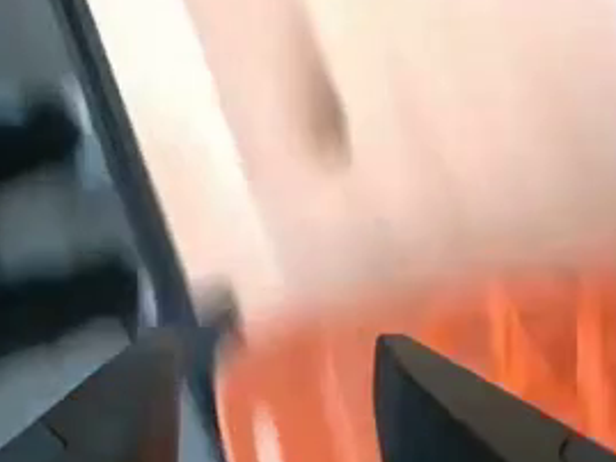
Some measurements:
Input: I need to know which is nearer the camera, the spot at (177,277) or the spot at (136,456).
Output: spot at (136,456)
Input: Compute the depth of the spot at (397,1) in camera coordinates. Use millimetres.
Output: 259
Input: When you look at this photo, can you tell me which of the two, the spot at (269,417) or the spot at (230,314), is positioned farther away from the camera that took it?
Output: spot at (230,314)
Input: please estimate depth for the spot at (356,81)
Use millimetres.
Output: 270
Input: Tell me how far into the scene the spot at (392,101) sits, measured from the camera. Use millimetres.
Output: 265
